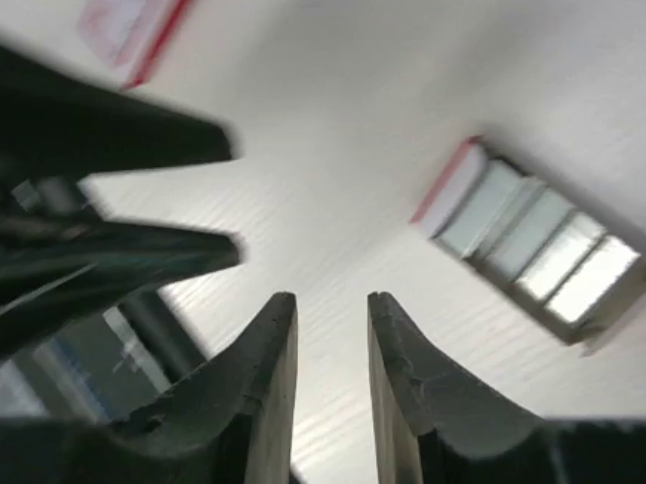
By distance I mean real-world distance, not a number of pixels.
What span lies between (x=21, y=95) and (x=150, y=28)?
0.419 ft

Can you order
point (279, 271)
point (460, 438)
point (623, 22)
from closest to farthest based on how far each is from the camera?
1. point (460, 438)
2. point (623, 22)
3. point (279, 271)

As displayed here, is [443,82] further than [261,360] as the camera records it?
Yes

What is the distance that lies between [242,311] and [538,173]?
0.497 feet

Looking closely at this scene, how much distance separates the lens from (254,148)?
26.2 centimetres

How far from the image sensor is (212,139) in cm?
16.7

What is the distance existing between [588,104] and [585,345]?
8.3 cm

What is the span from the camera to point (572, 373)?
0.739 ft

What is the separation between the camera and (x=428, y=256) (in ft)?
0.783

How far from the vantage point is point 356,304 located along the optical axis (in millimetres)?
262

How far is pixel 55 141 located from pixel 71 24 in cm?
16.2

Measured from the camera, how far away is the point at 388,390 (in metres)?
0.091

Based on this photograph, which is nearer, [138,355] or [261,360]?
[261,360]

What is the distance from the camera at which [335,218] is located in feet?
0.832

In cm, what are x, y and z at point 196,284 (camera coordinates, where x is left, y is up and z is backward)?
(6.0, -2.0, -30.8)

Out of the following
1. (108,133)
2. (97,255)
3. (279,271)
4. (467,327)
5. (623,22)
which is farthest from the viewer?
(279,271)

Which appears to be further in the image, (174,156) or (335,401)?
(335,401)

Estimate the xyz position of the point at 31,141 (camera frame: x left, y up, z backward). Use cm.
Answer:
(7.0, 2.4, -15.5)

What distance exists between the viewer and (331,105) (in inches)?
9.35

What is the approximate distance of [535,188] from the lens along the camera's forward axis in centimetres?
20.6

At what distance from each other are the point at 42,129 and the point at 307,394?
182 millimetres

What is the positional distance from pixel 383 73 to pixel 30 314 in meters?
0.137

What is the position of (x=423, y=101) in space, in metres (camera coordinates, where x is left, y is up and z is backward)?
(-0.035, 0.049, -0.219)
